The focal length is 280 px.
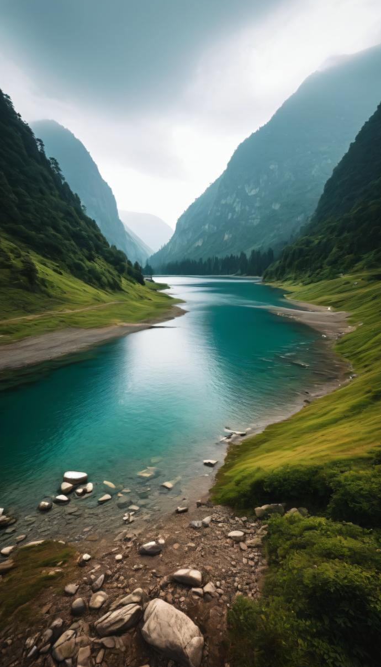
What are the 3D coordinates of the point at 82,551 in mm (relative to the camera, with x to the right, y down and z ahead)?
(-4431, 9007, 11571)

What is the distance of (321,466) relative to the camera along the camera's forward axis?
486 inches

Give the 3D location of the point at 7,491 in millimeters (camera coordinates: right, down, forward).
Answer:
(-11030, 9573, 16894)

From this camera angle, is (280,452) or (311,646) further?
(280,452)

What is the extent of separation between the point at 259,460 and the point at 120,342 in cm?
4674

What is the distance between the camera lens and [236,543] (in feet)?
35.6

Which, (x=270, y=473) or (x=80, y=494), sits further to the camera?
(x=80, y=494)

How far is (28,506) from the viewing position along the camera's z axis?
15.4 m

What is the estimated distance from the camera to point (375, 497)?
30.9 feet

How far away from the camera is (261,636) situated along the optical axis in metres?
6.54

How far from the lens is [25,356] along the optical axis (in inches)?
1768

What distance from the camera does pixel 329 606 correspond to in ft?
21.2

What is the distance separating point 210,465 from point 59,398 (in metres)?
20.9

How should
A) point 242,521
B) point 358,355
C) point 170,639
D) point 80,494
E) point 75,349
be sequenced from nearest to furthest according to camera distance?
point 170,639 < point 242,521 < point 80,494 < point 358,355 < point 75,349

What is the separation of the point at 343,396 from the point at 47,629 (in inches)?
915

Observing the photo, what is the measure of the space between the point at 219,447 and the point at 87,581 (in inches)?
516

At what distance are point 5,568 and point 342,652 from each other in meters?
11.9

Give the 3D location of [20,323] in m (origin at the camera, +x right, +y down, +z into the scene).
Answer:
(-34.58, -1.81, 56.94)

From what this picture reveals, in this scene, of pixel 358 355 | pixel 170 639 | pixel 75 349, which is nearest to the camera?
pixel 170 639

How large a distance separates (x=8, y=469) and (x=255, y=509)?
16.8 meters

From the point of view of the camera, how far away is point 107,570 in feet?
33.2

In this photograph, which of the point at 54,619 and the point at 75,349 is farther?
the point at 75,349

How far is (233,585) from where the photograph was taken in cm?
882
